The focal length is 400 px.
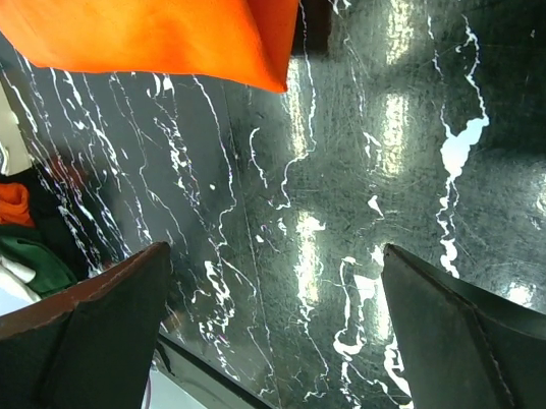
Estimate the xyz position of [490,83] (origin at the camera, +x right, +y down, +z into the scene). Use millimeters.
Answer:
(76, -42, 137)

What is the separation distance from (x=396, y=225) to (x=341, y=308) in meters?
0.090

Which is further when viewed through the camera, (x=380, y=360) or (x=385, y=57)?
(x=380, y=360)

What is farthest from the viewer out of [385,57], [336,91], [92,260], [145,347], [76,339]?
[92,260]

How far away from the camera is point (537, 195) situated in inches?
5.80

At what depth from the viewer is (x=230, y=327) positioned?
0.395 metres

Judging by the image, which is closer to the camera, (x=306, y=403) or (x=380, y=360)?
(x=380, y=360)

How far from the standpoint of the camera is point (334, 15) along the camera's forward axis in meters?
0.158

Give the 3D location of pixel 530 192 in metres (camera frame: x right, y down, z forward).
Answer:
(0.097, -0.004, 0.148)

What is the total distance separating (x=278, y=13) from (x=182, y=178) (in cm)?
16.8

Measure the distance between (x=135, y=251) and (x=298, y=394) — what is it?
0.748 feet

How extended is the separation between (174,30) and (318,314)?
207 millimetres

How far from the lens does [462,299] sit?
0.296 feet

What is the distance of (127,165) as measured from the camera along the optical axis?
342 millimetres

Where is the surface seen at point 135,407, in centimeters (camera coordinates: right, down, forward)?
(-3.9, 5.8, 11.5)

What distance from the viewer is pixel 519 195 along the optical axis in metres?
0.152

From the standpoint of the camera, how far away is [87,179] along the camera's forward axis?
41.8cm

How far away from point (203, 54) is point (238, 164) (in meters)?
0.088

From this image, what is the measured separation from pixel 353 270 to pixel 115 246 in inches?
13.25

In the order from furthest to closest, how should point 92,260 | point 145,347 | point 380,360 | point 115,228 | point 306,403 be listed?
point 92,260 → point 115,228 → point 306,403 → point 380,360 → point 145,347

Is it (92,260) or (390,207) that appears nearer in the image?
(390,207)

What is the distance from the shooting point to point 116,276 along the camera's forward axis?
109 mm

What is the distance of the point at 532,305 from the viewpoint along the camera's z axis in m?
0.174
